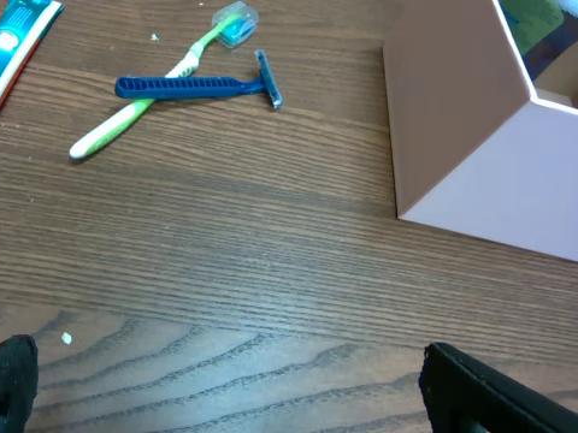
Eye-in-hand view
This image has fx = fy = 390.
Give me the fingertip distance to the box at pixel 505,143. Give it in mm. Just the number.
168

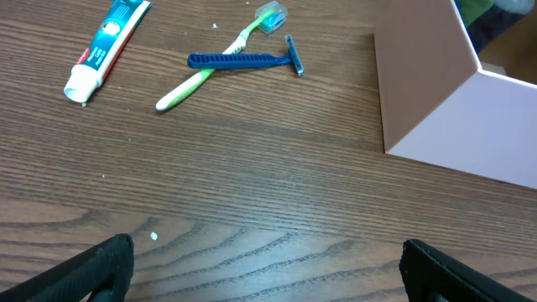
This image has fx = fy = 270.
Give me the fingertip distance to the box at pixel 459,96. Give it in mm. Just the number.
165

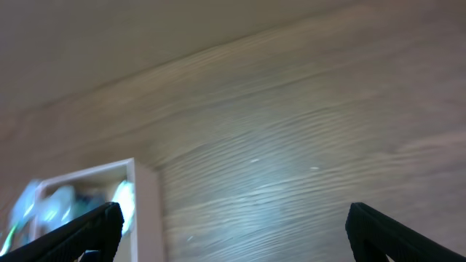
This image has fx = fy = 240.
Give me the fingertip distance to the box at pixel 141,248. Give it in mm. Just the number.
342

